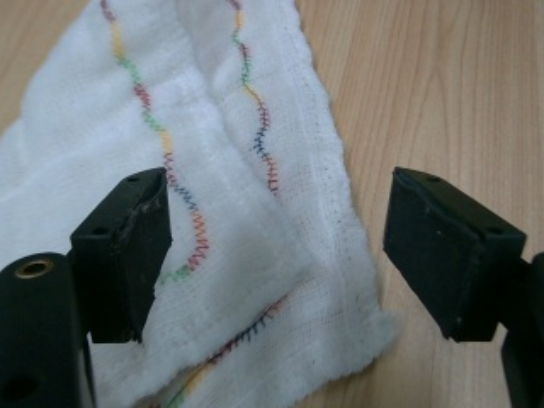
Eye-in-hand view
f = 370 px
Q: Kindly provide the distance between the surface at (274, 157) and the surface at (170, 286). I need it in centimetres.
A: ~6.5 cm.
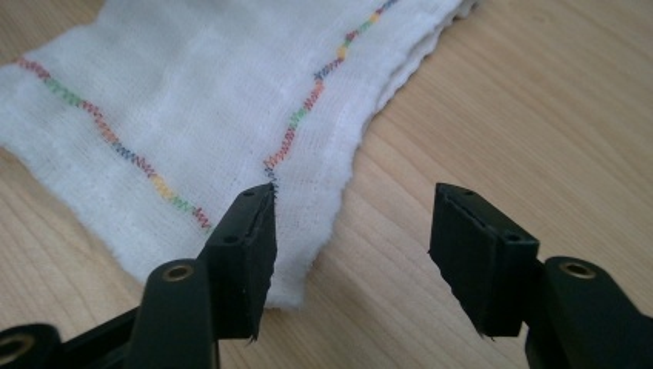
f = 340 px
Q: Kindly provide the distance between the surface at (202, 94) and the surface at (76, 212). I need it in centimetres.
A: ~7.2 cm.
